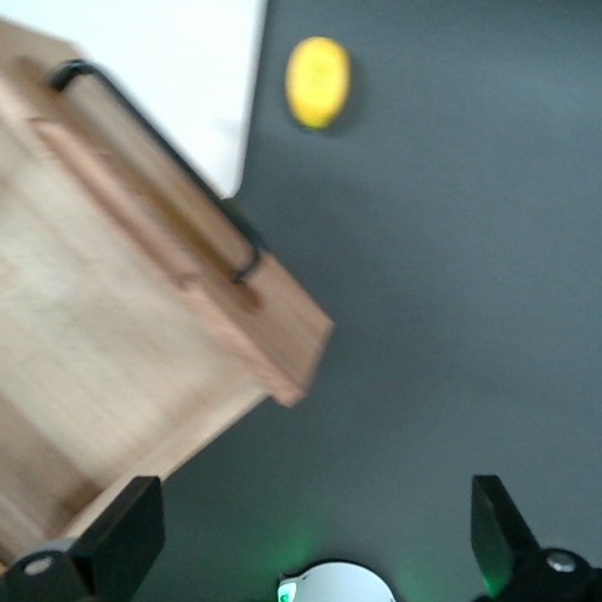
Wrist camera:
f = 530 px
Q1. What is the lateral distance, with direction, from the gripper tips to the open drawer at (67,320), in millimeters? Roughly is fine. Digits only. Positive means right.
A1. -202

Q2. What's the approach distance from the fingertips to the open drawer at (67,320), in millimeters? Roughly is fine. Digits only.
A2. 244

Q3. In this camera frame, is the open drawer at (67,320) above or below where the gripper is pointing, i.e. should it move up or down?
A3. up

